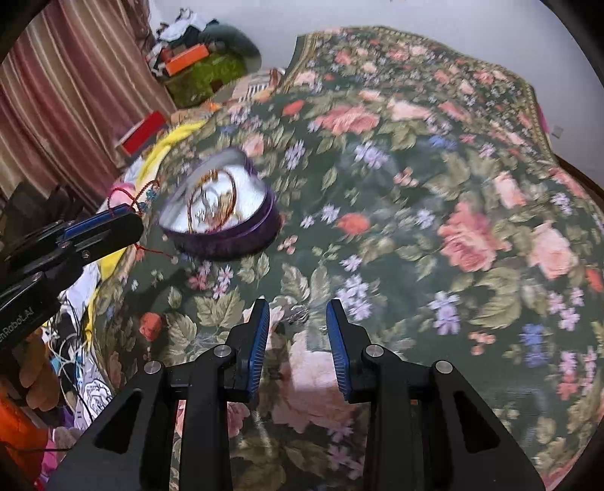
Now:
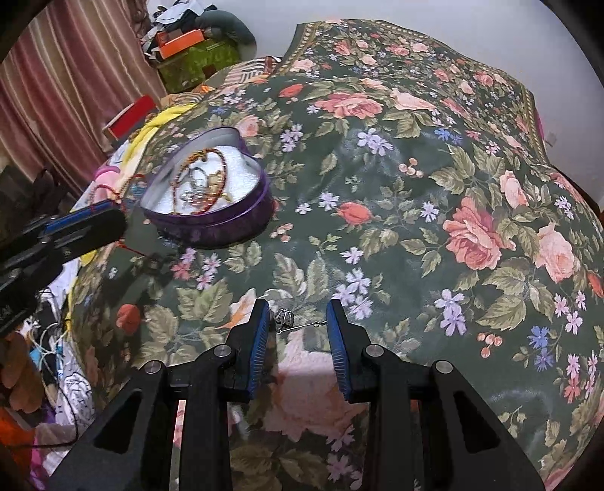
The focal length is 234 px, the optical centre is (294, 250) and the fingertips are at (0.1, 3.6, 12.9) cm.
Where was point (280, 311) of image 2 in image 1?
[286, 315]
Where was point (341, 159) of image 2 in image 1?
[340, 173]
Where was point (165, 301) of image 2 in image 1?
[185, 309]
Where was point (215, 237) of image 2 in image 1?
[227, 250]
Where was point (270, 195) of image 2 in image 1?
[277, 211]
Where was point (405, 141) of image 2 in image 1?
[399, 152]
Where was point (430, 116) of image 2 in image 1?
[425, 125]
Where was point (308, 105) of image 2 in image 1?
[308, 124]
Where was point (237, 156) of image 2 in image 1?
[245, 176]
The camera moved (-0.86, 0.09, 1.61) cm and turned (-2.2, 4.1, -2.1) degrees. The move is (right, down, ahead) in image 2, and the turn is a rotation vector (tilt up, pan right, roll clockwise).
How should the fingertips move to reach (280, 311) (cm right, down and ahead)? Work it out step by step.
In image 1: (286, 315)
Lens distortion: small
With the camera's turn undone = (286, 315) rotated by (2.2, -4.1, 2.1) degrees = (267, 305)
Shift in x = 267 − 280 = -13 px
Pixels from centre = 267 − 294 = -27 px
Depth = (focal length × move right − pixels from centre × move ahead) / shift = (234 × (-0.86) − (-27) × 1.61) / (-13) = (-201.24 − (-43.47)) / (-13) = -157.77 / (-13) = 12.1 cm
Right of the camera = (x − centre x) × depth / focal length = (280 − 294) × 12.1 / 234 = -0.7 cm
Down from the camera = (y − centre y) × depth / focal length = (311 − 250) × 12.1 / 234 = 3.2 cm
From the fingertips = (right, down, depth) − fingertips = (-0.7, 3.2, 12.1) − (0.1, 3.6, 12.9) = (-0.8, -0.4, -0.8) cm
Between the fingers? yes
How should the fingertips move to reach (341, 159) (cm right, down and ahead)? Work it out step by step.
In image 1: (340, 173)
Lens distortion: small
With the camera's turn undone = (340, 173) rotated by (2.2, -4.1, 2.1) degrees = (326, 165)
Shift in x = 326 − 341 = -15 px
Pixels from centre = 326 − 294 = 32 px
Depth = (focal length × move right − pixels from centre × move ahead) / shift = (234 × (-0.86) − 32 × 1.61) / (-15) = (-201.24 − 51.52) / (-15) = -252.76 / (-15) = 16.9 cm
Right of the camera ≈ 3.6 cm
Down from the camera ≈ -7.0 cm
From the fingertips = (right, down, depth) − fingertips = (3.6, -7.0, 16.9) − (0.1, 3.6, 12.9) = (3.5, -10.6, 4.0) cm
Between the fingers? no
